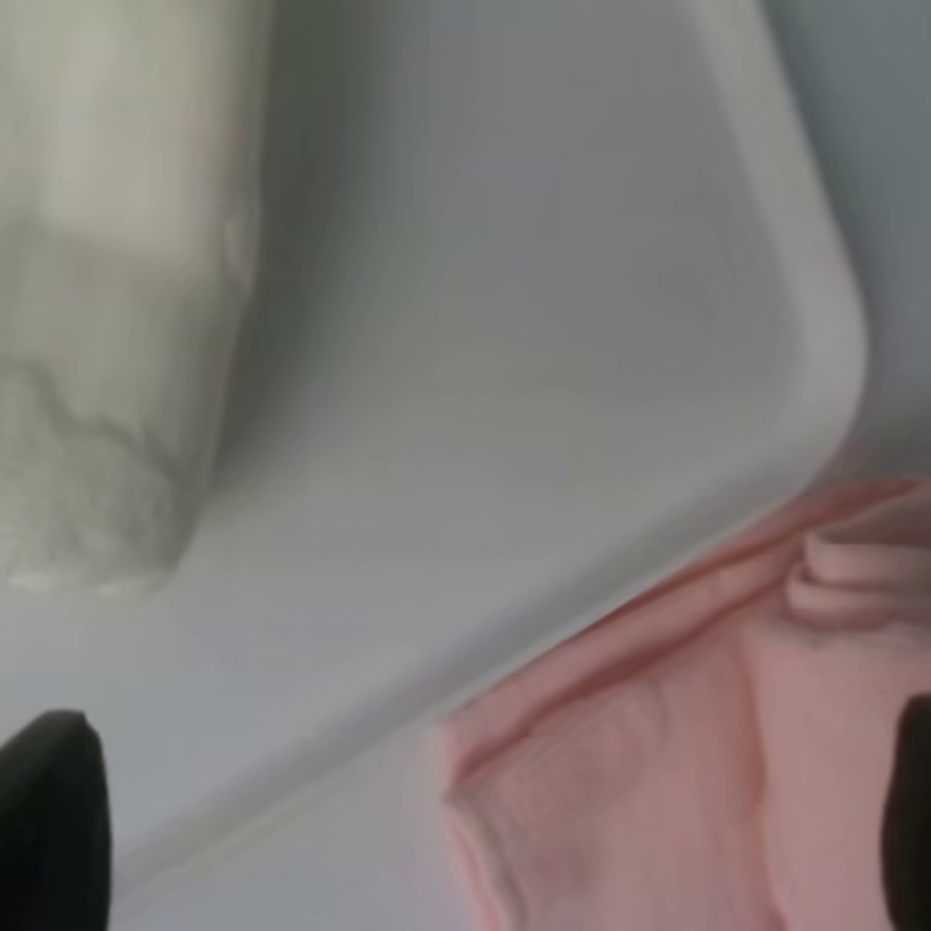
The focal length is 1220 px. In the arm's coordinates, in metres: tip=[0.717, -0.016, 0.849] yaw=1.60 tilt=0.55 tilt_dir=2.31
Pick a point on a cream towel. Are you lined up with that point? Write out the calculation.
Cream towel: at (17, 267)
Spot straight below the gripper: (209, 589)
Error right in the image ≈ -0.038 m
Error up in the image ≈ 0.051 m
Image right, in the arm's axes = (cos(yaw), sin(yaw)) = (cos(1.60), sin(1.60)) = (-0.029, 1.000)
Image up, in the arm's axes = (-sin(yaw), cos(yaw)) = (-1.000, -0.029)
Move = error right * image right + error up * image up = -0.038 * (-0.029, 1.000) + 0.051 * (-1.000, -0.029) = (-0.050, -0.039) m
Target = tip + move = (0.717, -0.016) + (-0.050, -0.039) = (0.667, -0.055) m
Length of the move = sqrt((-0.050)^2 + (-0.039)^2) = 0.063 m
Lined up (within 0.02 m)? 0.063 >= 0.02, so no
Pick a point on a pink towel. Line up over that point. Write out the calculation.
Pink towel: at (700, 730)
Spot straight below the gripper: (209, 589)
Error right in the image ≈ 0.105 m
Error up in the image ≈ -0.038 m
Image right, in the arm's axes = (cos(yaw), sin(yaw)) = (cos(1.60), sin(1.60)) = (-0.029, 1.000)
Image up, in the arm's axes = (-sin(yaw), cos(yaw)) = (-1.000, -0.029)
Move = error right * image right + error up * image up = 0.105 * (-0.029, 1.000) + (-0.038) * (-1.000, -0.029) = (0.035, 0.106) m
Target = tip + move = (0.717, -0.016) + (0.035, 0.106) = (0.752, 0.090) m
Length of the move = sqrt(0.035^2 + 0.106^2) = 0.112 m
Already lined up (within 0.02 m)? 0.112 >= 0.02, so no
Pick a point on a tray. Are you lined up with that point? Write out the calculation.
Tray: at (597, 369)
Spot straight below the gripper: (209, 589)
Error right in the image ≈ 0.079 m
Error up in the image ≈ 0.040 m
Image right, in the arm's axes = (cos(yaw), sin(yaw)) = (cos(1.60), sin(1.60)) = (-0.029, 1.000)
Image up, in the arm's axes = (-sin(yaw), cos(yaw)) = (-1.000, -0.029)
Move = error right * image right + error up * image up = 0.079 * (-0.029, 1.000) + 0.040 * (-1.000, -0.029) = (-0.042, 0.078) m
Target = tip + move = (0.717, -0.016) + (-0.042, 0.078) = (0.675, 0.062) m
Length of the move = sqrt((-0.042)^2 + 0.078^2) = 0.089 m
Lined up (within 0.02 m)? 0.089 >= 0.02, so no
